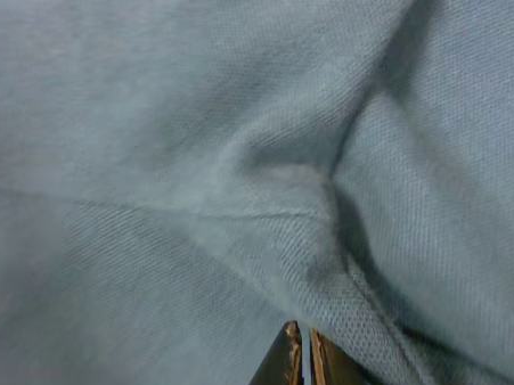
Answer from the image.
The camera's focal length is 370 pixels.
Aligning the claw with the blue fabric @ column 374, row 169 in the tool frame takes 0.017 m right and 0.038 m up.
Along the camera's viewing axis, the blue fabric is 0.101 m out.
